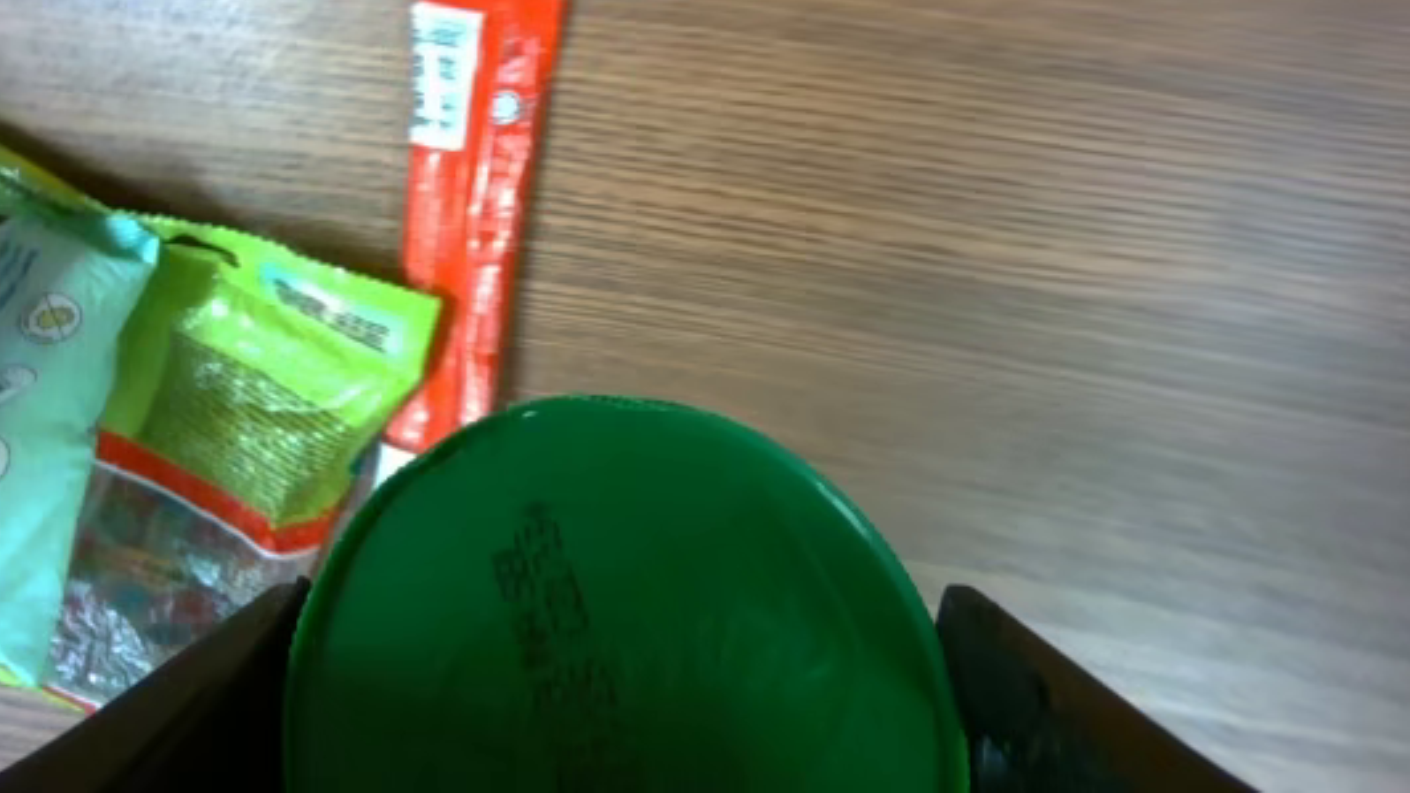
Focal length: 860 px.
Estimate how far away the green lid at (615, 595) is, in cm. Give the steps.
Actual size ~ 5.4 cm
Edges: (311, 595), (915, 595)
Size in pixels = 915 - 311 = 604 px
Depth = focal length * actual size / size in pixels = 860 * 5.4 / 604 = 7.7 cm
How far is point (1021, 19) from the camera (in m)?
0.204
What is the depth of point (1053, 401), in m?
0.229
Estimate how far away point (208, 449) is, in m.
0.234
